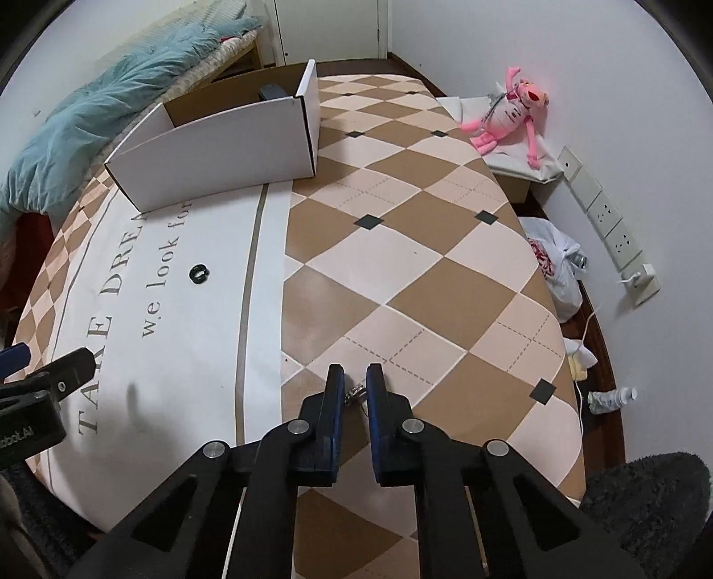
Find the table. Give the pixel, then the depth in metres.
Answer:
[446,284], 0.149 metres

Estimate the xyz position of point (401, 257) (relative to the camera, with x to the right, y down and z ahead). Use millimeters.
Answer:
(28, -27, 158)

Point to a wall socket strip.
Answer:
(610, 226)

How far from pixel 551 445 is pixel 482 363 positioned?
0.065m

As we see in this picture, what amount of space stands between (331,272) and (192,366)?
9.7cm

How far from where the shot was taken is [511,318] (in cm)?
13.8

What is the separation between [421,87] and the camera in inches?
11.48

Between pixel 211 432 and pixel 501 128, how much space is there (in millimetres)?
892

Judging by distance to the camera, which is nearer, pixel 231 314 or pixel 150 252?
pixel 231 314

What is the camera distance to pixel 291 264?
159mm

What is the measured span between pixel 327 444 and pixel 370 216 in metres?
0.142

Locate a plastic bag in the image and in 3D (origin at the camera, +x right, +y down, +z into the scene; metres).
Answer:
[557,262], at (0.424, -0.084, 0.455)

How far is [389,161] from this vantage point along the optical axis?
0.660 ft

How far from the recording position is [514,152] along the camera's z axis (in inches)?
24.09

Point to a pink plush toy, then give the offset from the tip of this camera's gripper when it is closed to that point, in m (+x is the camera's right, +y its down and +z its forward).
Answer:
[512, 111], offset (0.439, -0.572, 0.404)

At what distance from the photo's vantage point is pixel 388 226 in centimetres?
16.9

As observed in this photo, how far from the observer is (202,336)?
141 millimetres

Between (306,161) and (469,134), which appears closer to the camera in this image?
(306,161)

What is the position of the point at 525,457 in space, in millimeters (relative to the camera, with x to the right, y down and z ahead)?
(87, 79, 104)

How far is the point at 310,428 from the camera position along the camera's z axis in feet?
0.254

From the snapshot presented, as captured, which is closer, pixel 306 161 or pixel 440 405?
pixel 440 405
